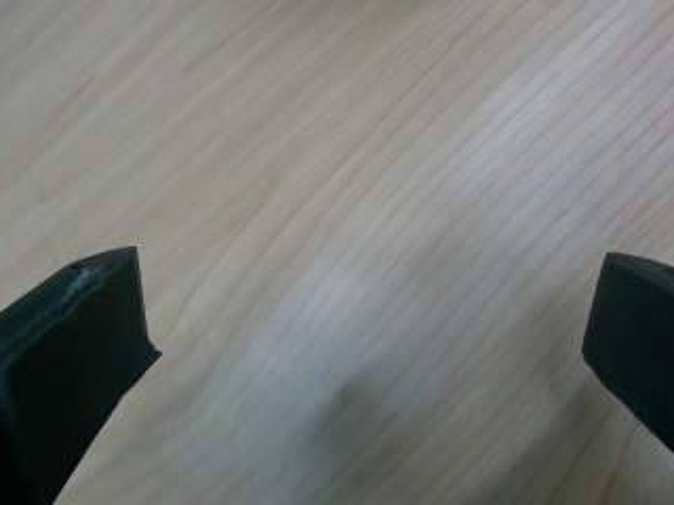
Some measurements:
Q1. Tell me the distance from the camera to the point at x=571, y=19. (in centimeters) Leave out the unit.
A1. 14.9

Q2. Tell me how far into the scene the point at x=500, y=150 sits, measured from the camera. (in centimeters) Leave out the unit.
A2. 13.9

Q3. What is the depth value of the point at x=87, y=184? (in centimeters) Leave out the unit.
A3. 20.2

Q4. The point at x=314, y=131 vs the point at x=542, y=99: is the first one nearer the camera? Return a boolean.
A4. false

Q5. For this image, is the camera closer to the point at x=81, y=68 or not, when compared with the point at x=485, y=215? Return a boolean.
A5. false

